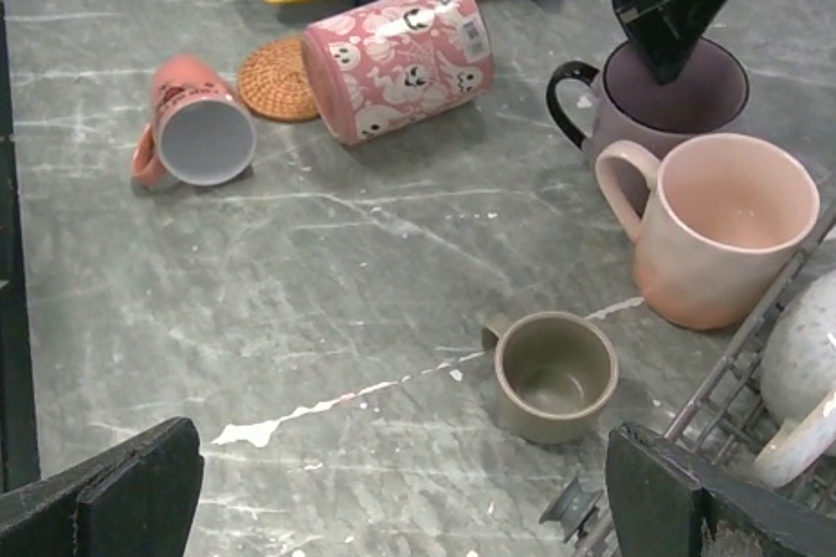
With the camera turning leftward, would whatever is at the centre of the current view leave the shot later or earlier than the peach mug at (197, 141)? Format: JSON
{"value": "earlier"}
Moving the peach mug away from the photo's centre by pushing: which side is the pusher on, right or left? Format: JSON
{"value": "right"}
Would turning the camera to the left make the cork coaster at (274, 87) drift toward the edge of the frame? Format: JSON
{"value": "no"}
